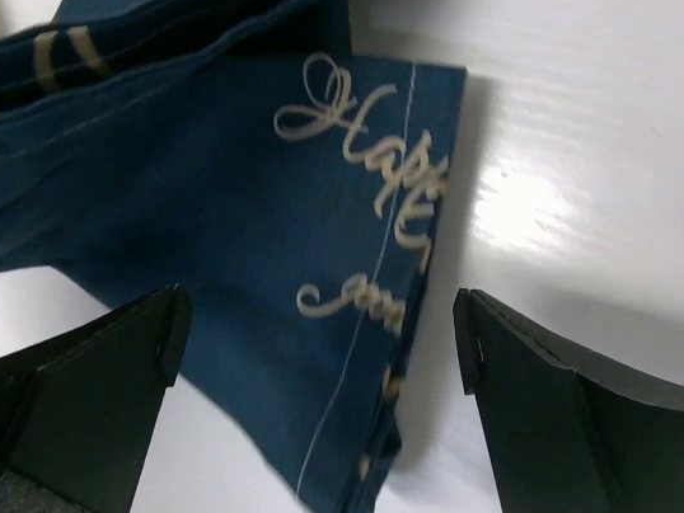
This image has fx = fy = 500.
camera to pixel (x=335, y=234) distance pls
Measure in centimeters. 18.3 cm
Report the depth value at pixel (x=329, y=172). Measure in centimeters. 18.4 cm
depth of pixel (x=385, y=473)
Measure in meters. 0.188 m
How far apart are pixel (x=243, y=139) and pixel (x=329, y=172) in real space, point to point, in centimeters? 4.0 cm
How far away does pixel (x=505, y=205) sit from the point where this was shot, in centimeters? 17.6 cm
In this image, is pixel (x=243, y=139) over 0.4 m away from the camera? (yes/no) no
